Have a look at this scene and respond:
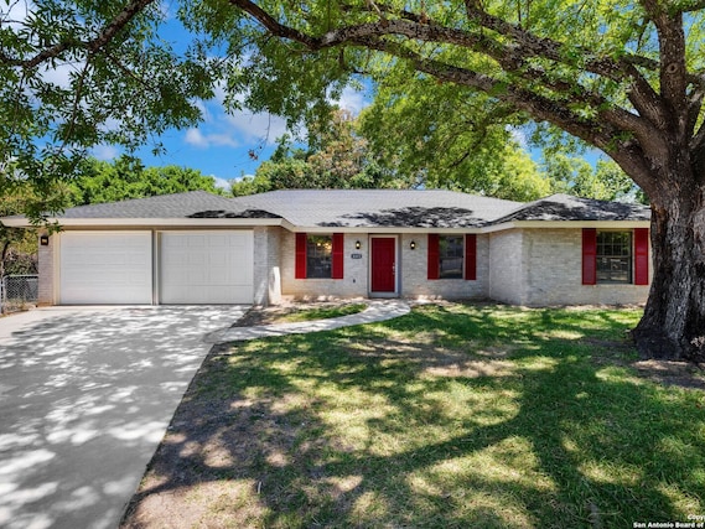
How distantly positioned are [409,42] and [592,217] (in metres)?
7.38

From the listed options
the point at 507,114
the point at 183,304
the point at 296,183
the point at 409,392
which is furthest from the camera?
the point at 296,183

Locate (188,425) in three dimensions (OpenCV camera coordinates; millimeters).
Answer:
(-1608, 1579, 3516)

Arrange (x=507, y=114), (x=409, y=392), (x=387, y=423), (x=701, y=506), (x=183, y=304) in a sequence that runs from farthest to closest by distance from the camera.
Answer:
(x=183, y=304) → (x=507, y=114) → (x=409, y=392) → (x=387, y=423) → (x=701, y=506)

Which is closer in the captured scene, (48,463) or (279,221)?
(48,463)

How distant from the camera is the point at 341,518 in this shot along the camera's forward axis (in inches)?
90.6

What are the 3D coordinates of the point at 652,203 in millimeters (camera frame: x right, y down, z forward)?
(4840, -982, 6004)

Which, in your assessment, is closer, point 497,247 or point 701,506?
point 701,506

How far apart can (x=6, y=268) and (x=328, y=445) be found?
795 inches

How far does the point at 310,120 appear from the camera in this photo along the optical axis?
8.88m

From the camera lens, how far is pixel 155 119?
20.0 feet

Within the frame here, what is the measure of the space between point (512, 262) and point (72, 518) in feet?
38.1

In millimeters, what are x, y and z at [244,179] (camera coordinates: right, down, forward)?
(-10234, -8080, 34049)

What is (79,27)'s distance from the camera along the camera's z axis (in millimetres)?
4625

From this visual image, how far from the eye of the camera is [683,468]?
2802 mm

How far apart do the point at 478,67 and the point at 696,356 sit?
7505mm

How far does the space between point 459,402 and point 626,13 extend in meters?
7.65

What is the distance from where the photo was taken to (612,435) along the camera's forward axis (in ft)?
10.8

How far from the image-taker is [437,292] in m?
12.9

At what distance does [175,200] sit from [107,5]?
24.8 feet

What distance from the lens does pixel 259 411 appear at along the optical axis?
12.5 feet

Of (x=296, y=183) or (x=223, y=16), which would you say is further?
(x=296, y=183)

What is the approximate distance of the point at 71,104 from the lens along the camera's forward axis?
5241 mm
